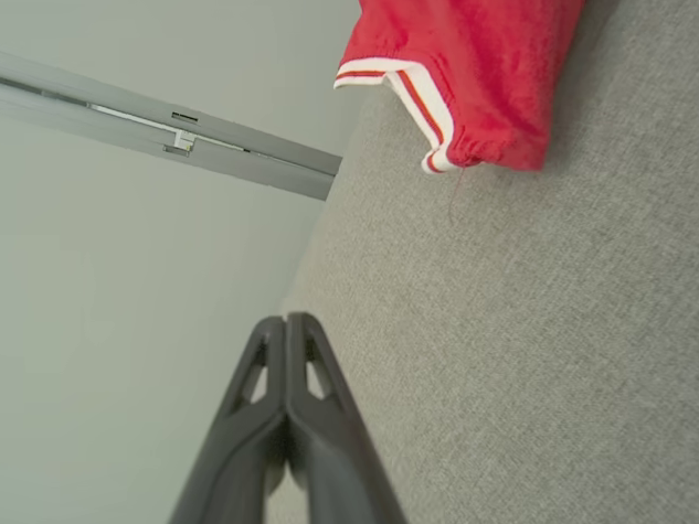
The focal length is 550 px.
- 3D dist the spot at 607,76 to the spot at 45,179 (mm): 655
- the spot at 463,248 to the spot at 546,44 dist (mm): 80
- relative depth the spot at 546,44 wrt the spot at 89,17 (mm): -395
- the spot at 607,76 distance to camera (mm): 189
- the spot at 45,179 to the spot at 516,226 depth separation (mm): 437
